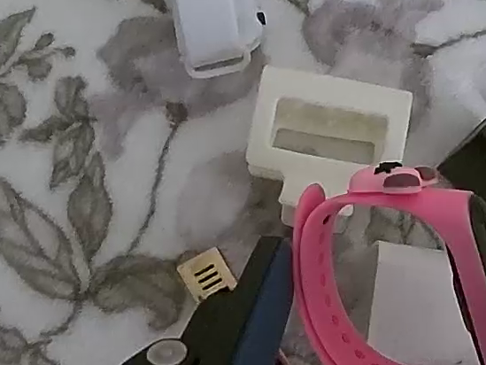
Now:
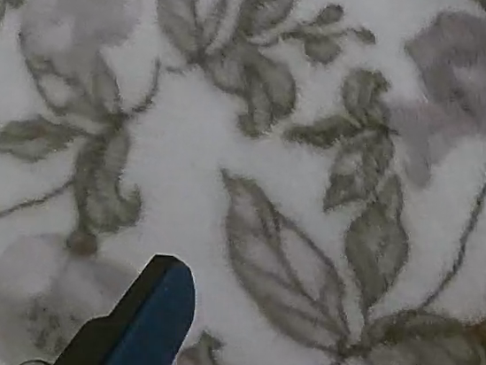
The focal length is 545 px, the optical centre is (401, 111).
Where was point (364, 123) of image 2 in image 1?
[72, 118]
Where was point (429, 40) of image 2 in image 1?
[115, 43]
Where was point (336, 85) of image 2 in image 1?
[51, 93]
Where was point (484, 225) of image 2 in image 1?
[167, 178]
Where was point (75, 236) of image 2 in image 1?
out of view
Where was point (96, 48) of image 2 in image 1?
out of view
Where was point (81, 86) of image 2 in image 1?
out of view
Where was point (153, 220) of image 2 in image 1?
out of view
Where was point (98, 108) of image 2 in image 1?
out of view
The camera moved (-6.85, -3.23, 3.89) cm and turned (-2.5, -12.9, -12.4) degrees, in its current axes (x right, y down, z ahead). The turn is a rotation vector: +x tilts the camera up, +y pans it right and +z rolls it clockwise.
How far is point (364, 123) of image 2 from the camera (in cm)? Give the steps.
Match in image 1: (72, 118)
Lens distortion: too large to triangulate
Estimated depth ≈ 16.6 cm
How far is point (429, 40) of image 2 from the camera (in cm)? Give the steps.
Match in image 1: (115, 43)
Lens distortion: too large to triangulate
Estimated depth ≈ 17.6 cm
